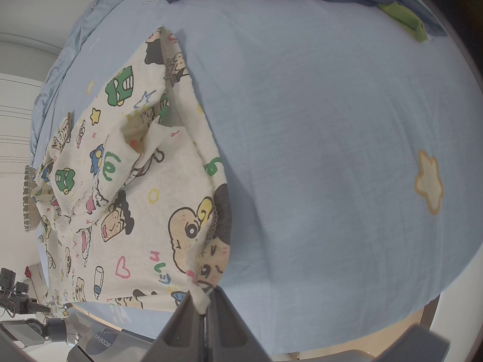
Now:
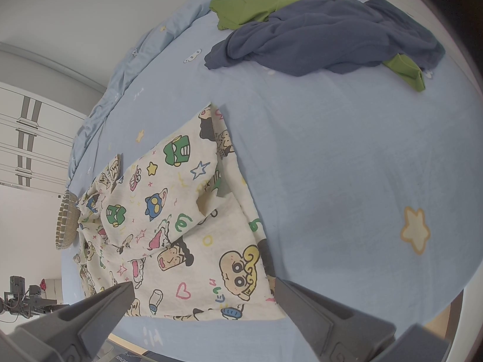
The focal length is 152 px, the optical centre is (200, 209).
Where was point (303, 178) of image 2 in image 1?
[283, 97]
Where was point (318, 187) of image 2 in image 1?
[305, 108]
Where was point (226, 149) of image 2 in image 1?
[178, 73]
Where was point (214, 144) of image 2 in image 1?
[162, 67]
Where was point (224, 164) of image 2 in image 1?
[175, 92]
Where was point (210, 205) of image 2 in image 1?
[150, 140]
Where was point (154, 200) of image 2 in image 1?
[98, 153]
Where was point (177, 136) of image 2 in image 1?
[120, 70]
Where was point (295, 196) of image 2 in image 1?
[273, 121]
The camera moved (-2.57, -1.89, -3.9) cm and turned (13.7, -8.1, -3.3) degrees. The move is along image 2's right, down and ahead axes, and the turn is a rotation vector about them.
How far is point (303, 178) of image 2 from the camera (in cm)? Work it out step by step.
Same point in image 1: (283, 97)
Lens distortion: too large to triangulate
Depth by eye: about 11.6 cm
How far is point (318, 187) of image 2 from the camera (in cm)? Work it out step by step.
Same point in image 1: (305, 108)
Lens distortion: too large to triangulate
Depth by eye: about 10.8 cm
